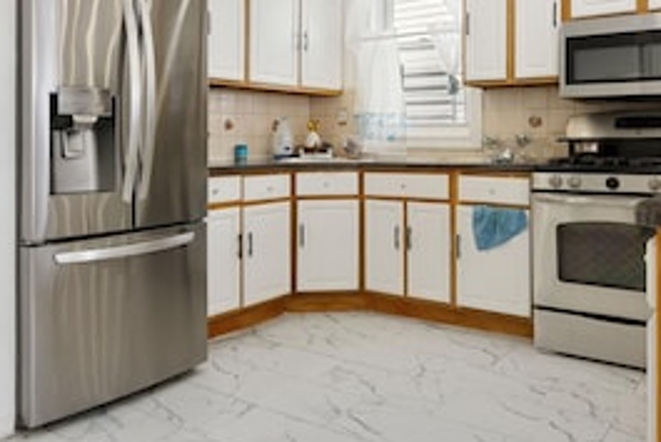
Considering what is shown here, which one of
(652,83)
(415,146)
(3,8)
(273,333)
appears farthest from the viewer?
(415,146)

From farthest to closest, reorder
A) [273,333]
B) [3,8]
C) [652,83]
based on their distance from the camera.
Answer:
[273,333], [652,83], [3,8]

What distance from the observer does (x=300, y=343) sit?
344cm

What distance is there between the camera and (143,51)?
8.23 ft

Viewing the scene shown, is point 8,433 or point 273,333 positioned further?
point 273,333

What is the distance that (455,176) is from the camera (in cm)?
355

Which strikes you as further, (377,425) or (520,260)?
(520,260)

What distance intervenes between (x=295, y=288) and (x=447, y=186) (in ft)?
3.60

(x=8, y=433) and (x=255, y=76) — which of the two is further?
(x=255, y=76)

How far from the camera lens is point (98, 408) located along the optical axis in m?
2.67

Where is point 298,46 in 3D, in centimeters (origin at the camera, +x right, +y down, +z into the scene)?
(-21, -120, 419)

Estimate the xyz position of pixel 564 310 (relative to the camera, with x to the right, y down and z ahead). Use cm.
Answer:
(117, 42, 321)

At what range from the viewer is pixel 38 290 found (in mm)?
2356

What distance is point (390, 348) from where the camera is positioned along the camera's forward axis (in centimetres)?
335

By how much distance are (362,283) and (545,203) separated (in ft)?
4.10

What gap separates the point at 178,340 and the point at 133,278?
0.38 meters

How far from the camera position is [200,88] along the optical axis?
2820mm

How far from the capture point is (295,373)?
3.01 metres

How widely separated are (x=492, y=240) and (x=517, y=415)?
1123 mm

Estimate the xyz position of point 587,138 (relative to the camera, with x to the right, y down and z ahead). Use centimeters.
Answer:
(140, -46, 339)

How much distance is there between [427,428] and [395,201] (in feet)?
5.22

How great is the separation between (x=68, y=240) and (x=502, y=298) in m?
2.19

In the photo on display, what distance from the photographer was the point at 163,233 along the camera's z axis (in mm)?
2728
